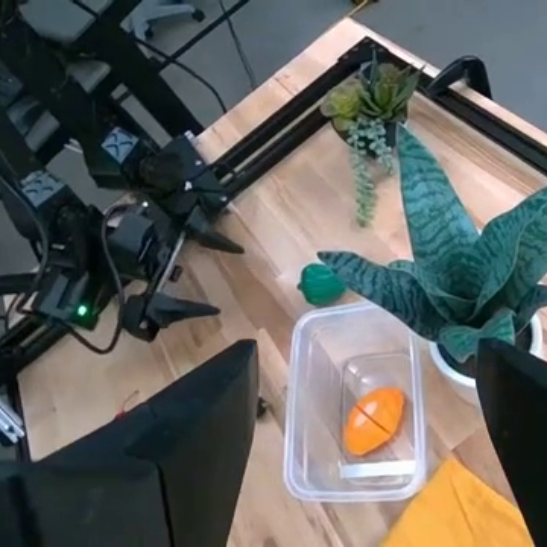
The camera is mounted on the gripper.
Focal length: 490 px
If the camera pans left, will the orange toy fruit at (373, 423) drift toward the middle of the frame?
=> No.
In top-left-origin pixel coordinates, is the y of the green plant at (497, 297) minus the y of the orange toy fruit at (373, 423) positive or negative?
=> Negative.
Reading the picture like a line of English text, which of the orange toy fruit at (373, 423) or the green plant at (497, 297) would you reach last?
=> The green plant.
